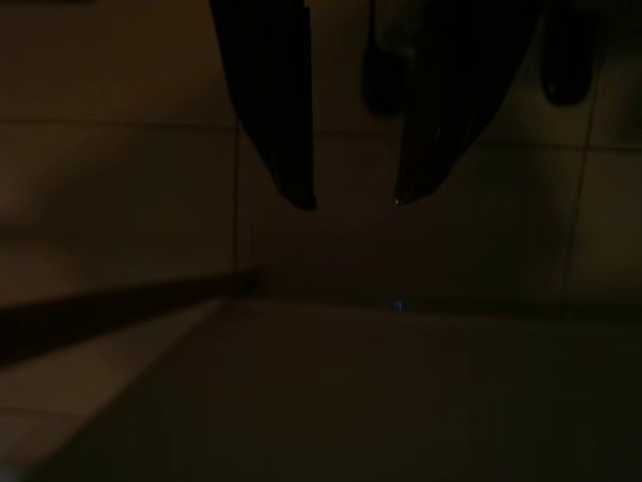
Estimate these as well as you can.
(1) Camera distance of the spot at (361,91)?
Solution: 65.1 cm.
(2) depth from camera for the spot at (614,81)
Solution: 61.0 cm.
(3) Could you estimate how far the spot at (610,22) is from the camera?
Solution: 59.2 cm.
